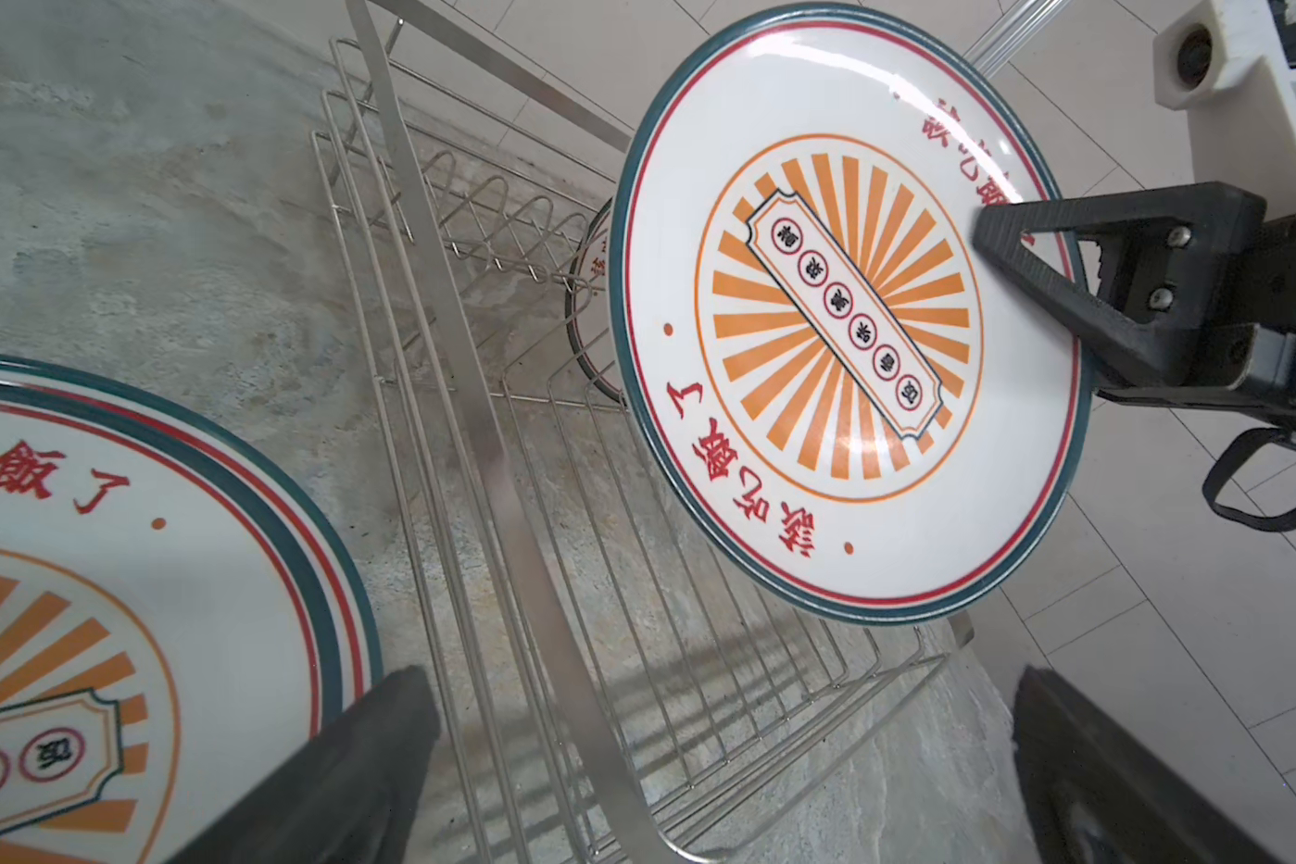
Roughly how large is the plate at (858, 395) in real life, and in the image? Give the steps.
True size ≈ 17.9 cm
Opposite edges: (790, 7), (898, 622)
Size in pixels = √((898 - 790)² + (622 - 7)²) = 624 px
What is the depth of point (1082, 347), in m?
0.228
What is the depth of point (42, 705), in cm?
15.5
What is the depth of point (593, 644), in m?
0.313
